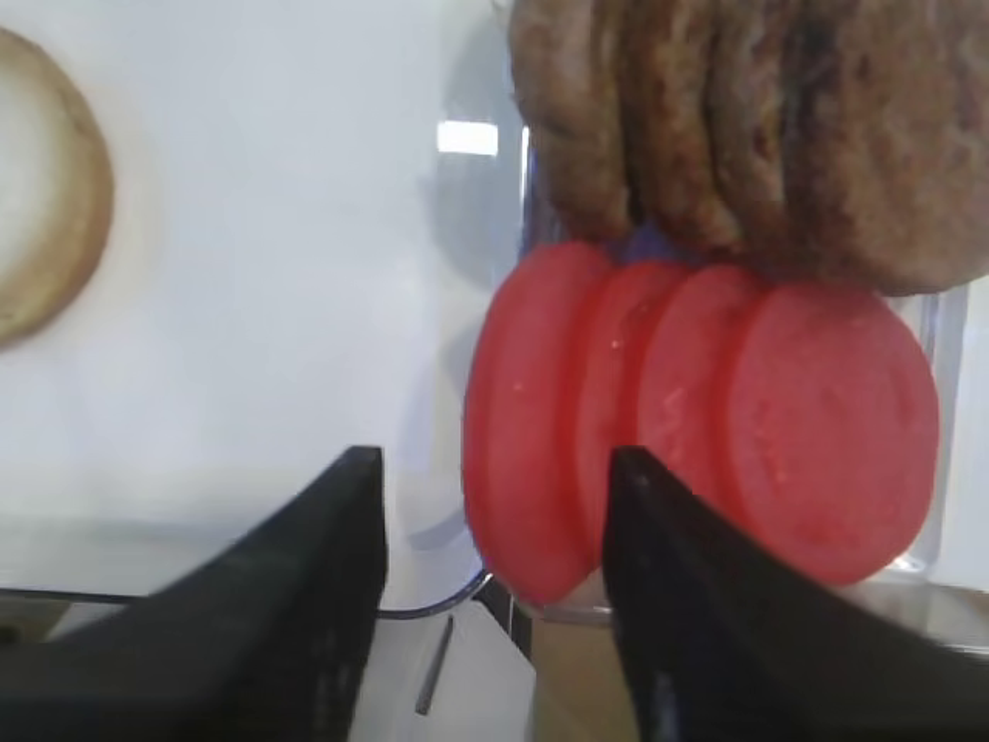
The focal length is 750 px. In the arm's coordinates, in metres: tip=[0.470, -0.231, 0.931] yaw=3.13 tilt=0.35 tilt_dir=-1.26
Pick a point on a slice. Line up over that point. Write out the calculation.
Slice: pixel (523, 518)
Going straight down, the gripper lands at: (512, 465)
Offset right in the image ≈ 0.001 m
Offset up in the image ≈ -0.012 m
Image right, in the arm's axes = (cos(yaw), sin(yaw)) = (cos(3.13), sin(3.13)) = (-1.000, 0.012)
Image up, in the arm's axes = (-sin(yaw), cos(yaw)) = (-0.012, -1.000)
Move = offset right × image right + offset up × image up = 0.001 × (-1.000, 0.012) + (-0.012) × (-0.012, -1.000) = (-0.001, 0.012) m
Goal = tip + move = (0.470, -0.231) + (-0.001, 0.012) = (0.469, -0.219) m
Length of the move = √((-0.001)² + 0.012²) = 0.012 m
Lined up before the move (within 0.02 m)? 0.012 < 0.02, so yes
